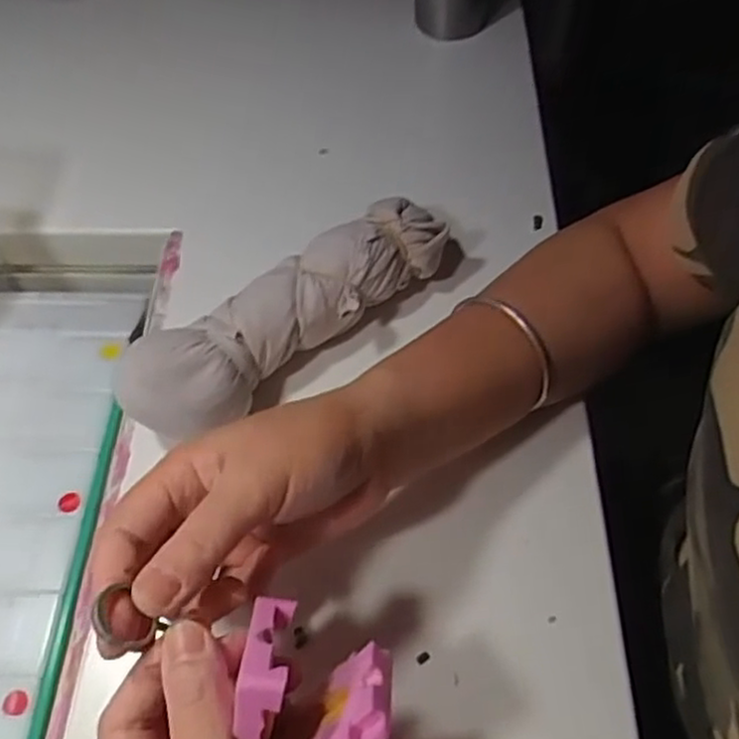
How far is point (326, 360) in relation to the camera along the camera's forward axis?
42.5 centimetres

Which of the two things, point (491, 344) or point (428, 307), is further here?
point (428, 307)

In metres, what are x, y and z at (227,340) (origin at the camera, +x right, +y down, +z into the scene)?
(-0.074, -0.015, 0.380)

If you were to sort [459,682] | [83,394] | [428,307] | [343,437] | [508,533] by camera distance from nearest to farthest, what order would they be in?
1. [343,437]
2. [459,682]
3. [508,533]
4. [83,394]
5. [428,307]

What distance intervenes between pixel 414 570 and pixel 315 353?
139 mm

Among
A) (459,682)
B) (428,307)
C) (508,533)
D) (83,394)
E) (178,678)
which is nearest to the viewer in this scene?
(178,678)

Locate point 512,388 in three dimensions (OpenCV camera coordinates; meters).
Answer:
(0.069, 0.009, 0.354)

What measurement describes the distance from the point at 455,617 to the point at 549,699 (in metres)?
0.054

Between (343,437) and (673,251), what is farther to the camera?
(673,251)

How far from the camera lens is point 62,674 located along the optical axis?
334 mm

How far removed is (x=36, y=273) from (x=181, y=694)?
0.343m

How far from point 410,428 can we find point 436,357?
0.037 metres

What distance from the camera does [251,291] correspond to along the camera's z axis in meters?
0.395

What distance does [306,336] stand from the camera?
405mm

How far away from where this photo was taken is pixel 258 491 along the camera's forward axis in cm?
26.5

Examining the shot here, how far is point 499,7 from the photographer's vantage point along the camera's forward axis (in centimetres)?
62.1

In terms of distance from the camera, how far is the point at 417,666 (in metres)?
0.334

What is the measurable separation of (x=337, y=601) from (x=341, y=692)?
0.324ft

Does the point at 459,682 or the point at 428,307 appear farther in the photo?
the point at 428,307

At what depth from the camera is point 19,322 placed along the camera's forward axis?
441 mm

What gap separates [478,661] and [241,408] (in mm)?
168

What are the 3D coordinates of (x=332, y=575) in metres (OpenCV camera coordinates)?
(-0.018, 0.102, 0.361)

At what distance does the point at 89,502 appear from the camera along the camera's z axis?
374 mm
